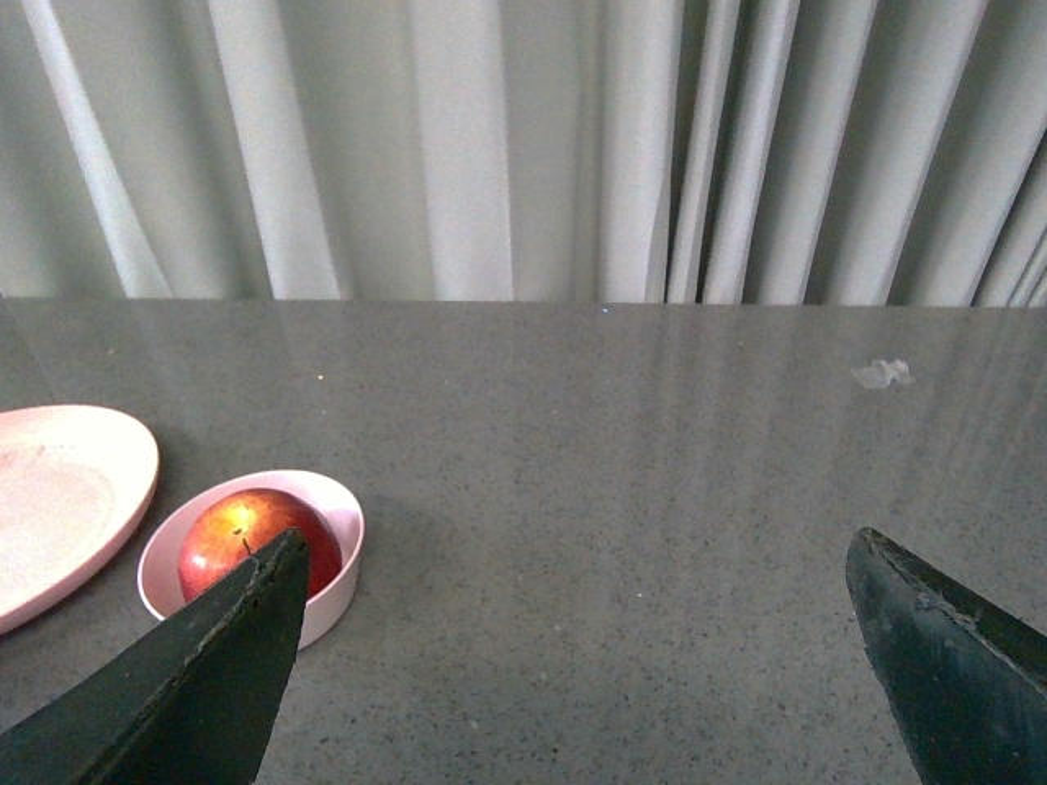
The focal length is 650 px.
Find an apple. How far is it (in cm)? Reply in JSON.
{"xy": [238, 524], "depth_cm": 32.4}
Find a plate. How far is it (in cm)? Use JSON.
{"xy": [77, 465], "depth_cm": 47.8}
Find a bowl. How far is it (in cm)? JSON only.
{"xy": [329, 497], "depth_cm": 41.5}
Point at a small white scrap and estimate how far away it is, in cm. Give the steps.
Pixel: (874, 376)
Opposite edges: (853, 374), (910, 374)
Size in the image = 910 − 853 = 57 px
Real size ≈ 5.2 cm
Distance = focal length × real size ÷ size in the image = 650 × 5.2 ÷ 57 = 59.3 cm
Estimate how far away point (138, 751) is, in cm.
6.3
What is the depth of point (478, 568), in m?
0.397
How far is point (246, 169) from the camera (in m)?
0.662
